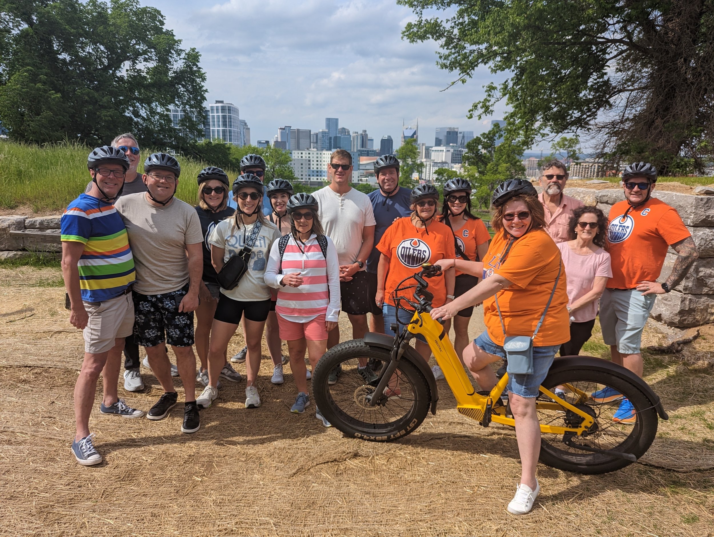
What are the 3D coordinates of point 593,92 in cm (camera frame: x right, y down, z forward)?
(736, -548, 1363)

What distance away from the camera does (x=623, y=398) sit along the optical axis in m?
3.04

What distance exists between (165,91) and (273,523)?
2973cm

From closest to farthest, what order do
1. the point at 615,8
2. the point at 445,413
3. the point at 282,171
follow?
the point at 445,413 → the point at 615,8 → the point at 282,171

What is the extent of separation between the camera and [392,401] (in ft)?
12.4

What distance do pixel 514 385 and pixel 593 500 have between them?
97 cm

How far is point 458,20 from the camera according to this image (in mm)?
16188

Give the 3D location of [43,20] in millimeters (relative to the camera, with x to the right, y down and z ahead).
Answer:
(-16164, -12832, 22625)

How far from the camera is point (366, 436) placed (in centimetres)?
355

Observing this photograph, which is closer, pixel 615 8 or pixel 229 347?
pixel 229 347

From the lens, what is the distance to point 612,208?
413 centimetres

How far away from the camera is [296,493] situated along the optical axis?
9.65ft

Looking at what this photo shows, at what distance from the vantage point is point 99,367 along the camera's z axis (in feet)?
10.7

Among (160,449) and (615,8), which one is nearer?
(160,449)

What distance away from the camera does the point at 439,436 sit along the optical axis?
12.2 ft

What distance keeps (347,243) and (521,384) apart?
211 cm

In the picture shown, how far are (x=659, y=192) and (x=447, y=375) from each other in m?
4.89

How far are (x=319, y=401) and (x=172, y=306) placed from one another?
1416 mm

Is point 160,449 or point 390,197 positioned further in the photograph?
point 390,197

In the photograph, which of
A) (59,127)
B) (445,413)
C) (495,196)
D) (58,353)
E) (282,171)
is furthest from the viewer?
(282,171)

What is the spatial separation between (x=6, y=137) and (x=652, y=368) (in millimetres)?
24167

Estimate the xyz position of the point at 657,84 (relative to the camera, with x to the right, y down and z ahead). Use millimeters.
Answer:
(7336, -4508, 10719)

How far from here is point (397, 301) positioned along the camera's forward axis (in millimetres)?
3324
